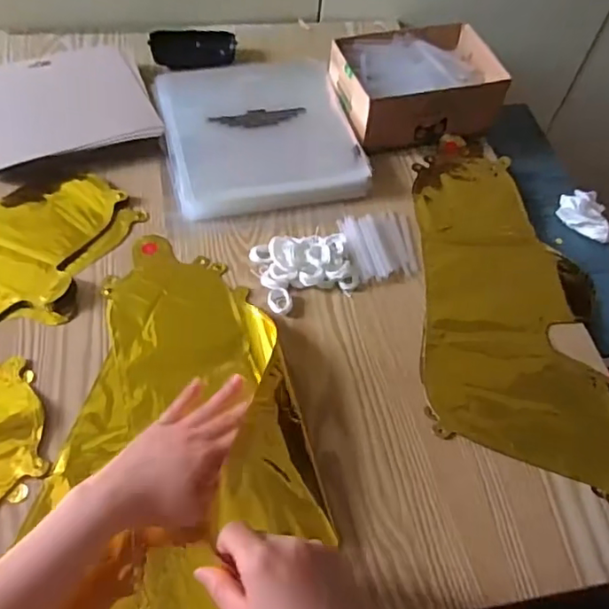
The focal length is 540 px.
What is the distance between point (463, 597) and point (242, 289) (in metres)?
0.345

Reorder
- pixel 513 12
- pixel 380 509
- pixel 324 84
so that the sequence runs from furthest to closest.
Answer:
pixel 513 12 → pixel 324 84 → pixel 380 509

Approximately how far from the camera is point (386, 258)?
0.584 m

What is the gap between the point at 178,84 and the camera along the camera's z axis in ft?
2.309

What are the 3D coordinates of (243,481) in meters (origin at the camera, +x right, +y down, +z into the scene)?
(-0.046, 0.133, 0.388)

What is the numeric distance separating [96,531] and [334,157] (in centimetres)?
47.5

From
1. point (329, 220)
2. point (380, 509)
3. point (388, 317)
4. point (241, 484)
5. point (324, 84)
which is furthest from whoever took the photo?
point (324, 84)

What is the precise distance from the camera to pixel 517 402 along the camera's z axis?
1.623 ft

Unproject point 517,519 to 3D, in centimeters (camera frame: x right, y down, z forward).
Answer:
(17.9, 18.2, 43.4)

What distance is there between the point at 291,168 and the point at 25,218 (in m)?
0.297

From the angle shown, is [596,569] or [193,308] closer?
[596,569]

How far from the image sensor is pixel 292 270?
21.86 inches

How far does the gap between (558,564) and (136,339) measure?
0.417 m

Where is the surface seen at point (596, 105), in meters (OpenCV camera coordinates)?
(0.731, -0.486, 1.437)

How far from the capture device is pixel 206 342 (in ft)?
1.688

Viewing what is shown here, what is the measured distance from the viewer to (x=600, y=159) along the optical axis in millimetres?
1458

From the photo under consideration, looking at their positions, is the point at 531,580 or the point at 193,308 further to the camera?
the point at 193,308

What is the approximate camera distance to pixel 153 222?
606mm

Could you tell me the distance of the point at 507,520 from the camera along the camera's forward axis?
433mm

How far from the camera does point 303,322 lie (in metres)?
0.538

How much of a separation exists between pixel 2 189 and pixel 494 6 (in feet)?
2.618

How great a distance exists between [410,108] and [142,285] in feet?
1.240

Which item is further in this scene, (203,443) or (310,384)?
(310,384)
